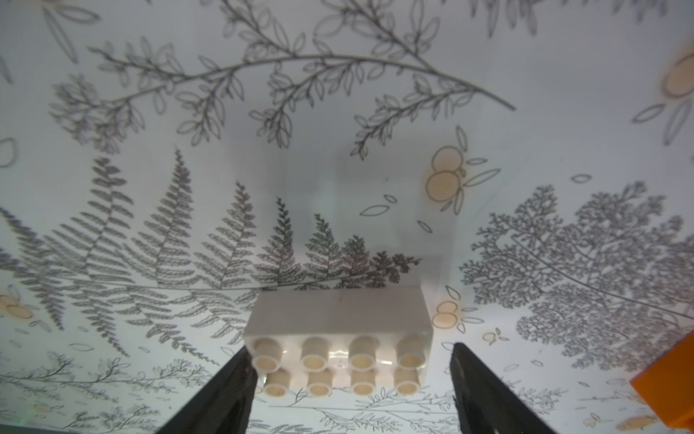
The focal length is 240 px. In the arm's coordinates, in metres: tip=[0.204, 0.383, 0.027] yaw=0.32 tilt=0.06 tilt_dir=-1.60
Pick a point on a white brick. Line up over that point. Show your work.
White brick: pixel (337, 323)
Where the gripper would land: (352, 357)
Gap right in the picture ≈ -0.004 m
Gap up in the picture ≈ 0.022 m
Picture right, in the arm's axes = (cos(yaw), sin(yaw)) = (cos(0.32), sin(0.32)) = (0.949, 0.315)
Picture up, in the arm's axes = (-sin(yaw), cos(yaw)) = (-0.315, 0.949)
Move = gap right * picture right + gap up * picture up = -0.004 * (0.949, 0.315) + 0.022 * (-0.315, 0.949) = (-0.011, 0.020) m
Target = tip + move = (0.204, 0.383) + (-0.011, 0.020) = (0.193, 0.403) m
Distance to move = sqrt((-0.011)^2 + 0.020^2) = 0.023 m
Already lined up (within 0.02 m)? 0.023 >= 0.02, so no
